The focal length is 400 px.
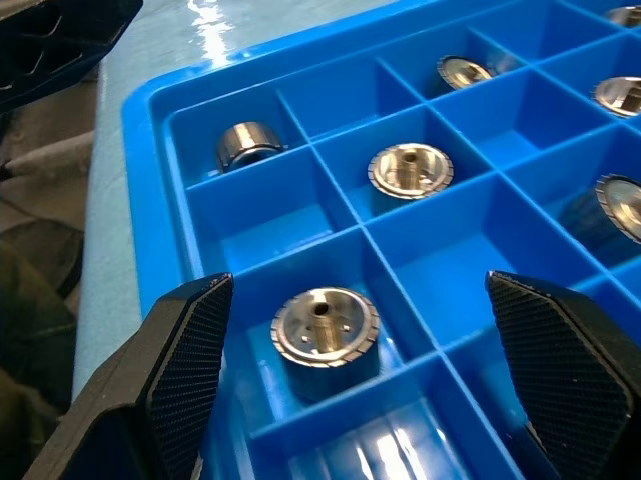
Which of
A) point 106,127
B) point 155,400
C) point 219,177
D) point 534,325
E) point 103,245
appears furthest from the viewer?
point 106,127

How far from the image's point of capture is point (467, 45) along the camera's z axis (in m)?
0.213

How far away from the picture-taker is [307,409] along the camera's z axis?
10.1 cm

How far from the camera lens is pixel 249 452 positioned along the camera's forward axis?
0.094m

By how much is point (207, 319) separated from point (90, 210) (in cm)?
16.9

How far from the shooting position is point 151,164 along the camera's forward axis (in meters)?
0.152

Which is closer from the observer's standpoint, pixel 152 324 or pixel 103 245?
pixel 152 324

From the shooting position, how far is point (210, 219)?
170mm

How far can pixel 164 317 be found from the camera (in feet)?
0.248

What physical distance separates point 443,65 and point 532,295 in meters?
0.156

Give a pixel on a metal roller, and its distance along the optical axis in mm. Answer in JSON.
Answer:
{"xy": [327, 326], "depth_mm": 128}

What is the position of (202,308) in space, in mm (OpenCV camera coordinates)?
(-23, 15, 83)

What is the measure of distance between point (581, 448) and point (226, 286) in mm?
78

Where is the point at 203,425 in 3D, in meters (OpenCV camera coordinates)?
(-0.022, 0.038, 0.079)

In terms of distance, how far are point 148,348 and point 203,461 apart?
3.7cm

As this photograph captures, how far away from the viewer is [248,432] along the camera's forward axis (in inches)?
3.85

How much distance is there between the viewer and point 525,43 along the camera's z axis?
22.4 cm
